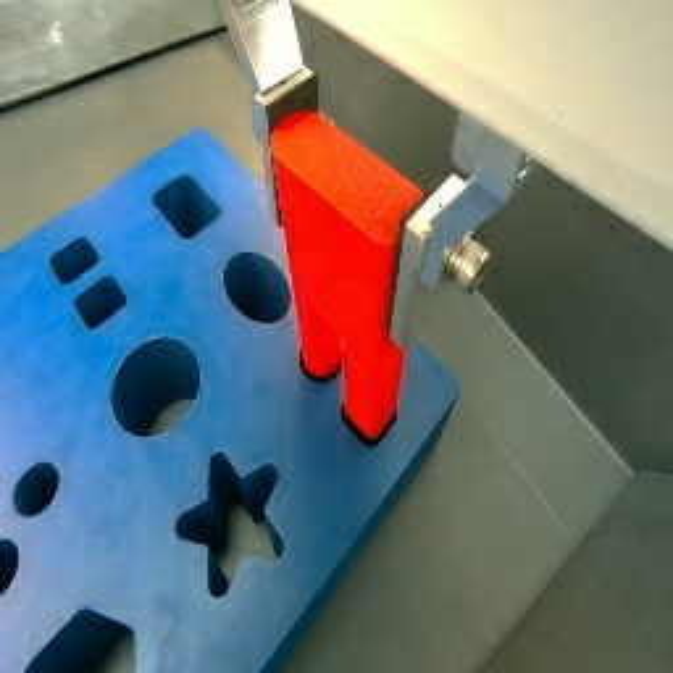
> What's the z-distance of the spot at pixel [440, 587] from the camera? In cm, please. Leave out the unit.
21.5
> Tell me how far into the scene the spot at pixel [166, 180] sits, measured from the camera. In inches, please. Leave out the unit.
10.7
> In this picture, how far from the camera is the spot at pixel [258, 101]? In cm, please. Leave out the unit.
12.3
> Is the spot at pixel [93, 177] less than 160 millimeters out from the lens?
no
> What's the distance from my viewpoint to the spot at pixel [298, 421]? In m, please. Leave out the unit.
0.199
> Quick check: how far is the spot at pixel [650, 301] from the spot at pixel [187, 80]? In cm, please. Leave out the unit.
40.9
